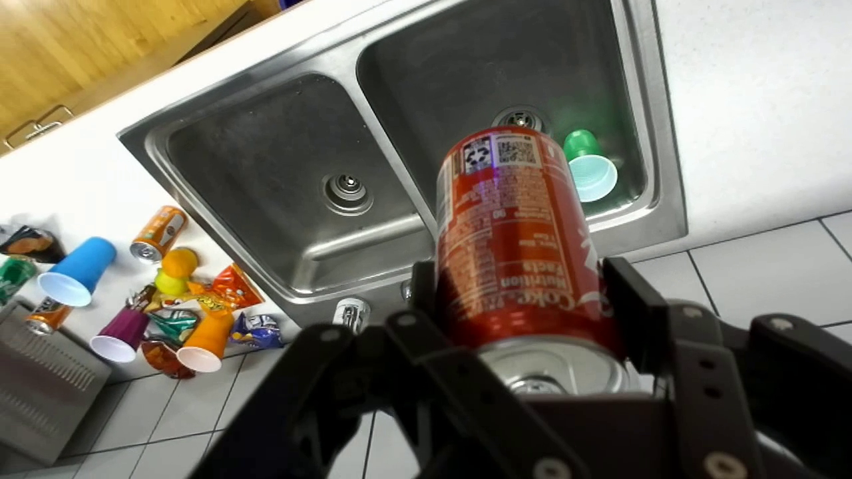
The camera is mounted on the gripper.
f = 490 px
Can u tell how long the can at [152, 243] is
Reply in plain English. Answer: 11.5 centimeters end to end.
